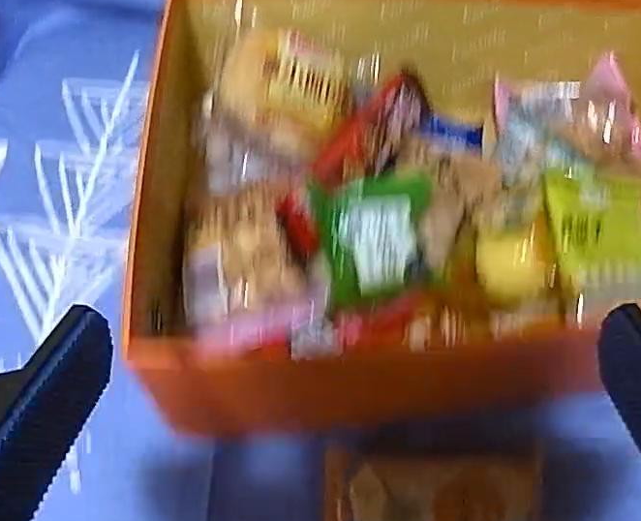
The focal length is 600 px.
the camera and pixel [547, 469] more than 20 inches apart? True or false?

False.

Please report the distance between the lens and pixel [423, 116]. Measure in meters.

0.315 meters.

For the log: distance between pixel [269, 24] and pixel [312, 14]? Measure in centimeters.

2.5 centimeters.

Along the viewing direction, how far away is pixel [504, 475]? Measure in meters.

0.256 meters.

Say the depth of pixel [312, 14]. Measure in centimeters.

31.8 centimeters.

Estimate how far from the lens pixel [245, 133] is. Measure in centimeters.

28.3 centimeters.

